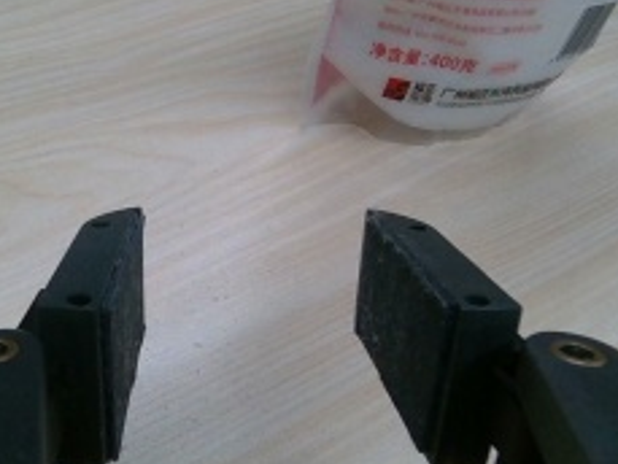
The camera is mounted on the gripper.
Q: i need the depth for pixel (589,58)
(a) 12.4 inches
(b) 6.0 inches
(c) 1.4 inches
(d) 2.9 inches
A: a
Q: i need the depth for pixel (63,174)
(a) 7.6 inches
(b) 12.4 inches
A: a
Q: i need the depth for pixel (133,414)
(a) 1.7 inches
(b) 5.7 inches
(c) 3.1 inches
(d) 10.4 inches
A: b
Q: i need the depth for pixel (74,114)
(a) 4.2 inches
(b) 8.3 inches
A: b
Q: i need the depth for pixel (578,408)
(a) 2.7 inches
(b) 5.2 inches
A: a
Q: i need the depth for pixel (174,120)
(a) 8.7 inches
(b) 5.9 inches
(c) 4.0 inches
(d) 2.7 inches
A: a
